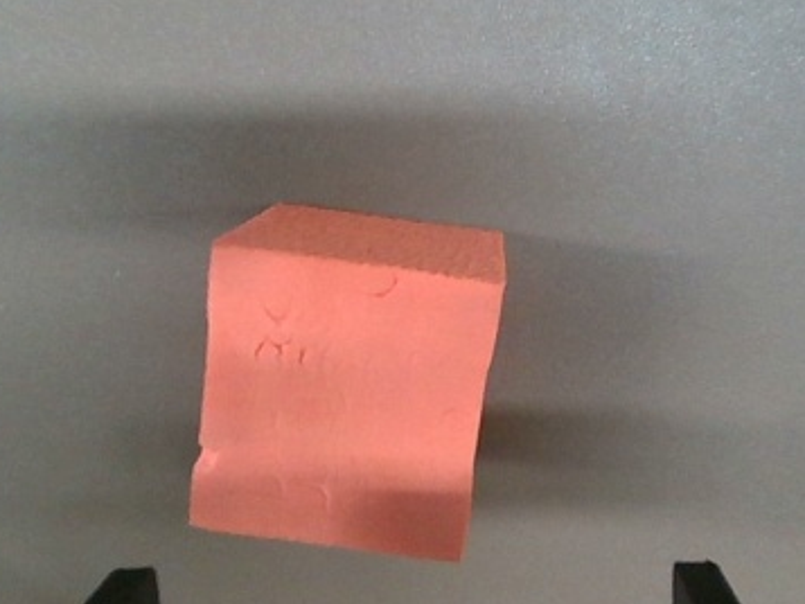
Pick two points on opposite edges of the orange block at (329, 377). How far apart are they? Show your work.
Actual size ≈ 5.8 cm
Opposite edges: (205, 361), (482, 397)
Size in the image = √((482 - 205)² + (397 - 361)²) = 279 px
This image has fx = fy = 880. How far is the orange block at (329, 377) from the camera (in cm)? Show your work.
Distance = focal length × actual size / size in the image = 880 × 5.8 / 279 = 18.3 cm
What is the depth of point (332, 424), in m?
0.183
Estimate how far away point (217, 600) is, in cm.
24.9
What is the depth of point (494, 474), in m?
0.240
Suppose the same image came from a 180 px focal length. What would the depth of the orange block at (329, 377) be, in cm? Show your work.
Distance = focal length × actual size / size in the image = 180 × 5.8 / 279 = 3.7 cm
